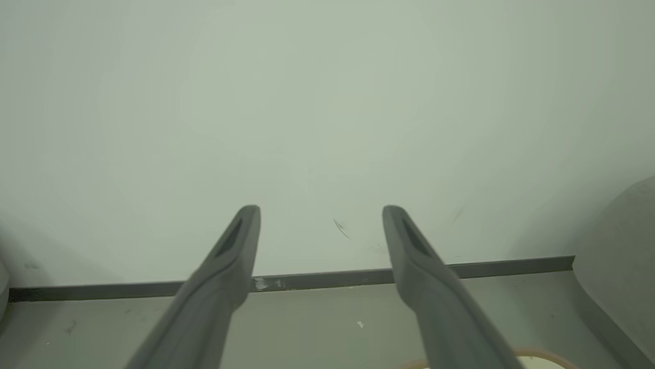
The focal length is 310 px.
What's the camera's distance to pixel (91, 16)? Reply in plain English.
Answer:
Measured from the camera, pixel (91, 16) is 45.0 centimetres away.
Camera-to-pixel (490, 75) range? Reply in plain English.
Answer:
The depth at pixel (490, 75) is 51.0 centimetres.
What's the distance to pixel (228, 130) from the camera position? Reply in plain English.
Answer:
The range from the camera to pixel (228, 130) is 54.7 centimetres.
